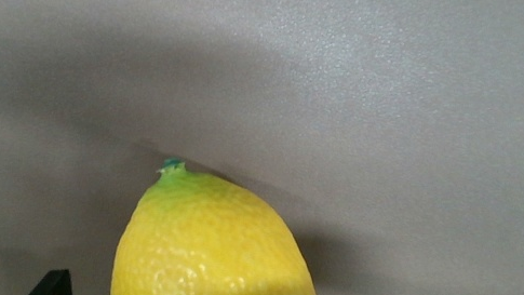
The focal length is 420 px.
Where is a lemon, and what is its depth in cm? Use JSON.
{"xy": [212, 289], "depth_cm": 11.2}
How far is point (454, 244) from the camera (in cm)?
16.7
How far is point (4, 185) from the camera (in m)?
0.162
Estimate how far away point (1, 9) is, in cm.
15.0
